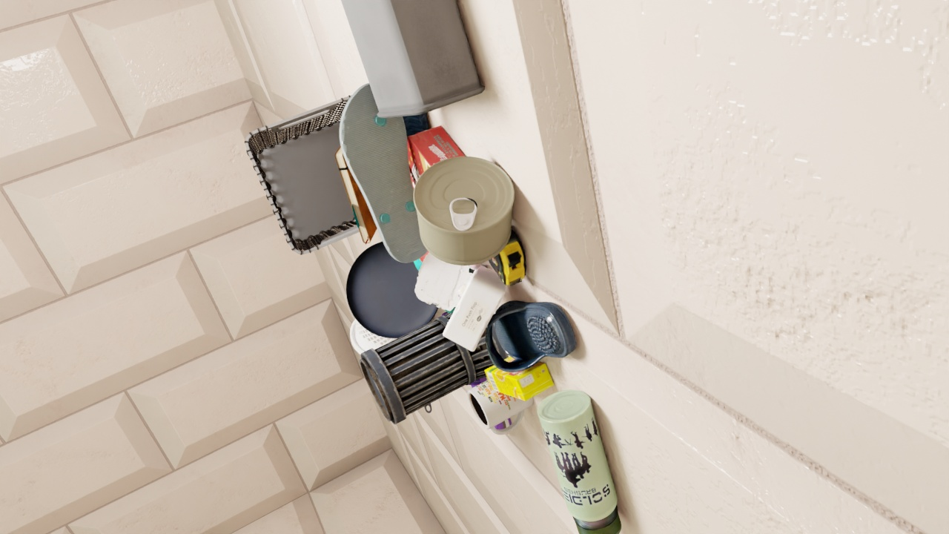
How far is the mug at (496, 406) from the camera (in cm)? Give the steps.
Edges: (468, 391), (521, 415)
True size parallel to the image plane ≈ 10.2 cm
Size in the image = √((521 − 468)² + (415 − 391)²) = 58 px
Focal length ≈ 680 px
Distance = focal length × true size / size in the image = 680 × 10.2 / 58 = 119.6 cm
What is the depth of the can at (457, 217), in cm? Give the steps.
Edges: (464, 156), (464, 266)
True size parallel to the image plane ≈ 14.3 cm
Size in the image = 266 − 156 = 110 px
Distance = focal length × true size / size in the image = 680 × 14.3 / 110 = 88.4 cm
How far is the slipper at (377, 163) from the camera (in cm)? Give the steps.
Edges: (368, 83), (396, 261)
True size parallel to the image plane ≈ 26.5 cm
Size in the image = √((396 − 368)² + (261 − 83)²) = 180 px
Distance = focal length × true size / size in the image = 680 × 26.5 / 180 = 100.1 cm
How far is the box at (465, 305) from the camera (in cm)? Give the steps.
Edges: (418, 271), (493, 314)
True size parallel to the image plane ≈ 12.9 cm
Size in the image = √((493 − 418)² + (314 − 271)²) = 86 px
Distance = focal length × true size / size in the image = 680 × 12.9 / 86 = 102.0 cm
